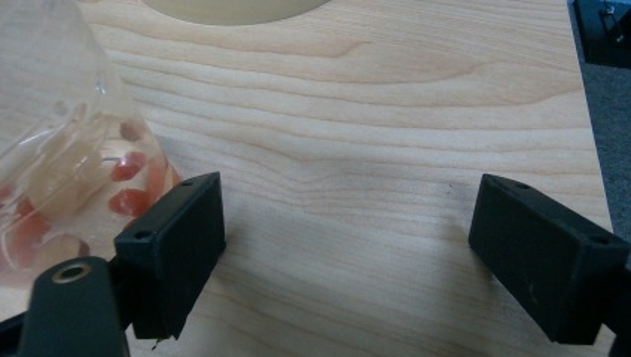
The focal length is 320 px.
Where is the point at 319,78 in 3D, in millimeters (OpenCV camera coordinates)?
(2, -42, 134)

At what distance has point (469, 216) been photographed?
106 mm

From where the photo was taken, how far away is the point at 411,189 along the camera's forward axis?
0.110 m

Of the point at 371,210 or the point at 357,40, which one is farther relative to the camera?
the point at 357,40

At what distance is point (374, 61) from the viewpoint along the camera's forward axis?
0.139m

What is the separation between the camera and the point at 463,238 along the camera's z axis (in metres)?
0.102

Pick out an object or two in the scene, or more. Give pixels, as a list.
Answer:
- small clear cup [66,165]

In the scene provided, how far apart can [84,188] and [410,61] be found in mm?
130

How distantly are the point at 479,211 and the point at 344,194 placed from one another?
4.2 cm

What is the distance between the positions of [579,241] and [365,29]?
4.83 inches

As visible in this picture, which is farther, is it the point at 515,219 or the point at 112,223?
the point at 112,223

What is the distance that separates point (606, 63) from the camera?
102.1 cm

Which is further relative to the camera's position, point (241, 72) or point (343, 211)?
point (241, 72)

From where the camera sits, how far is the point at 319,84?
13.3 cm

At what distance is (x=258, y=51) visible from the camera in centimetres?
14.3

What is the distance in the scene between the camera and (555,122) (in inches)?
4.82

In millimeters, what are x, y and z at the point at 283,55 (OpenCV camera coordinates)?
(-14, -53, 141)

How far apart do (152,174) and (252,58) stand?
0.067 meters
